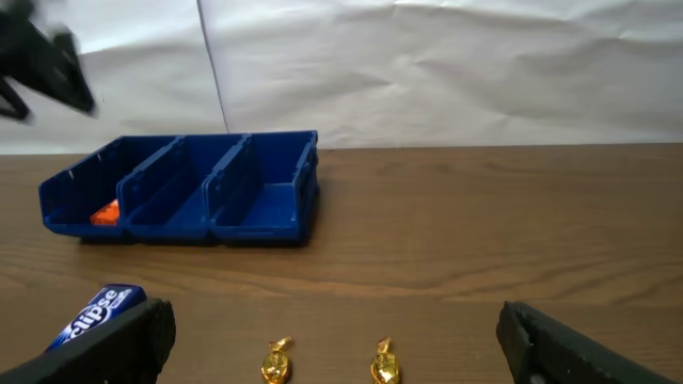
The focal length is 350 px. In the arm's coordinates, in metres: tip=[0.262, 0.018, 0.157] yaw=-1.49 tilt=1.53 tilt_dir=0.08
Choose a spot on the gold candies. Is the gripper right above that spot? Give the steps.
Gold candies: pixel (279, 361)
Spot straight below the gripper: below the picture
Offset right in the picture ≈ -0.060 m
Offset up in the picture ≈ 0.092 m
Picture right, in the arm's axes = (cos(yaw), sin(yaw)) = (cos(-1.49), sin(-1.49)) = (0.081, -0.997)
Picture up, in the arm's axes = (-sin(yaw), cos(yaw)) = (0.997, 0.081)
Move = offset right * picture right + offset up * picture up = -0.060 * (0.081, -0.997) + 0.092 * (0.997, 0.081) = (0.087, 0.067) m
New position = tip + move = (0.262, 0.018) + (0.087, 0.067) = (0.349, 0.085) m
Length of the move = sqrt(0.087^2 + 0.067^2) = 0.110 m
Lined up (within 0.02 m)? 0.110 >= 0.02, so no
